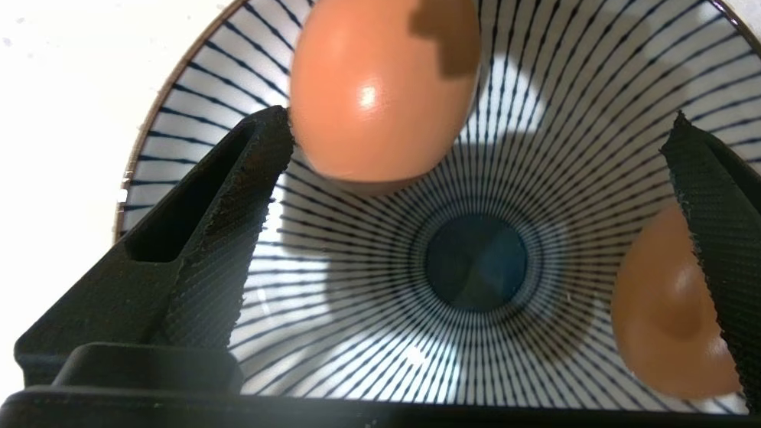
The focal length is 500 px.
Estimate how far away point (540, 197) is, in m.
0.15
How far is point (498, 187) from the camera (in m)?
0.15
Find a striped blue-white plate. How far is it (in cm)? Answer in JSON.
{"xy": [427, 298], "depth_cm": 15.3}
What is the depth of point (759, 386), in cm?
8.2
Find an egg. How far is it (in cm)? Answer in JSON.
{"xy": [672, 348], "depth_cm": 11.7}
